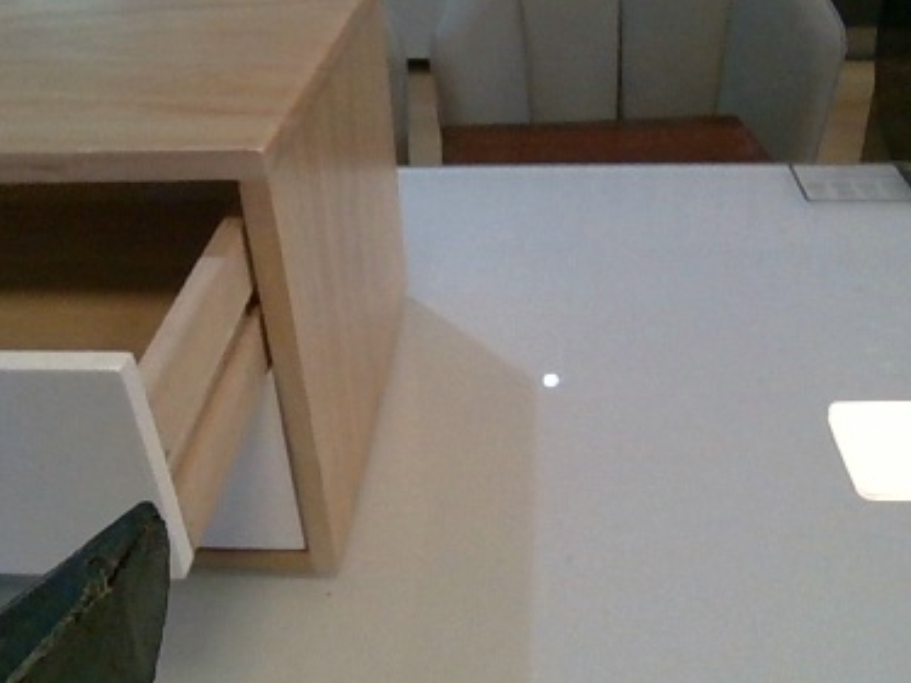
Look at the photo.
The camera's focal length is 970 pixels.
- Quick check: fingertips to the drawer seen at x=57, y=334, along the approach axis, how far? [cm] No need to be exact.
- 26 cm.
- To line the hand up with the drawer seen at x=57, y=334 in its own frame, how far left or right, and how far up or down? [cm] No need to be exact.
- Left by 18 cm / down by 13 cm.
